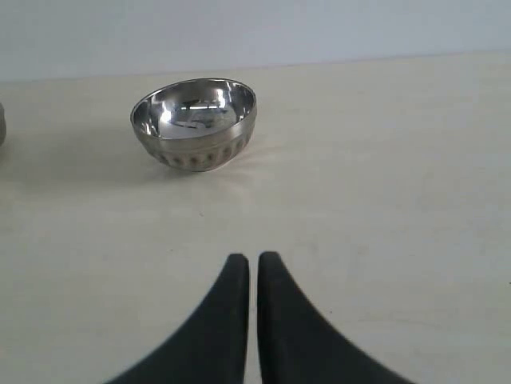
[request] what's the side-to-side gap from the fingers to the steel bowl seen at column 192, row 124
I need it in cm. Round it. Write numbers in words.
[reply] Left: seven centimetres.
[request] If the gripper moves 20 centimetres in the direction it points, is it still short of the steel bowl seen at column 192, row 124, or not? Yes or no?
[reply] Yes.
